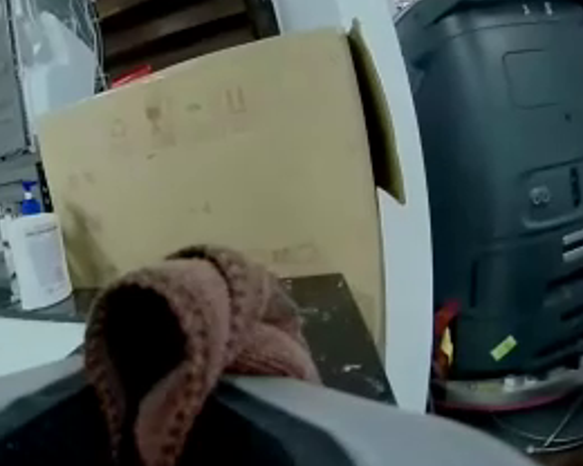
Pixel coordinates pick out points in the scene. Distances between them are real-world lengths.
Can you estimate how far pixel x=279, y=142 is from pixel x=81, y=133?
313 mm.
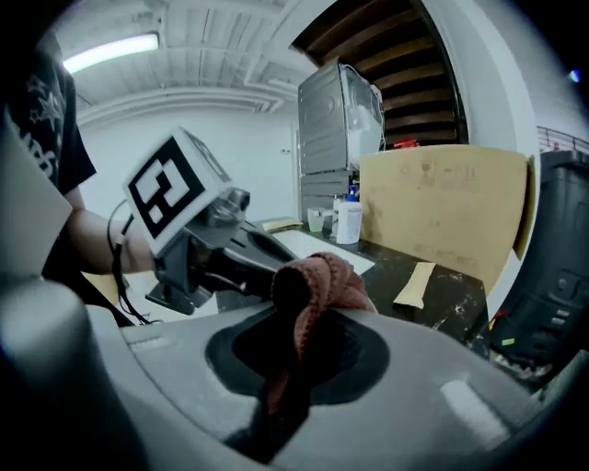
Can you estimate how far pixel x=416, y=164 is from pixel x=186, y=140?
497 mm.
